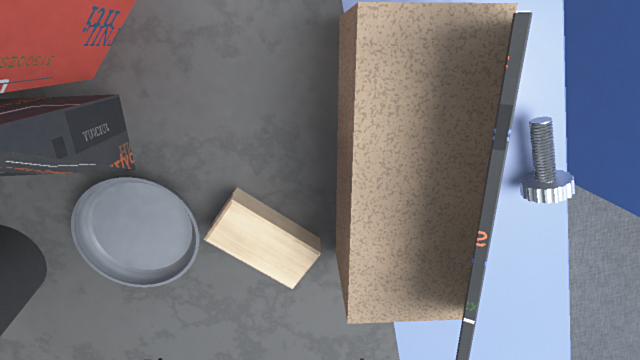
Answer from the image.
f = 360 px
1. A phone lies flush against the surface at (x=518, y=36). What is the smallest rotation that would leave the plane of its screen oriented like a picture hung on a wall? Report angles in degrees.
around 60 deg
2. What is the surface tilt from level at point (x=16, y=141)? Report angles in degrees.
around 90 deg
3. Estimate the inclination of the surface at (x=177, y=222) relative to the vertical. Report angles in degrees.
around 90 deg
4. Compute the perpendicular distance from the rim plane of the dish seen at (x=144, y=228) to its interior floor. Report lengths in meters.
around 0.008 m
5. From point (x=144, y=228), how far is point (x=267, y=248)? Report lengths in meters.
around 0.068 m
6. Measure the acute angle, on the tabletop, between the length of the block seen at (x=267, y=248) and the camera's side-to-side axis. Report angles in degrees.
around 36 deg
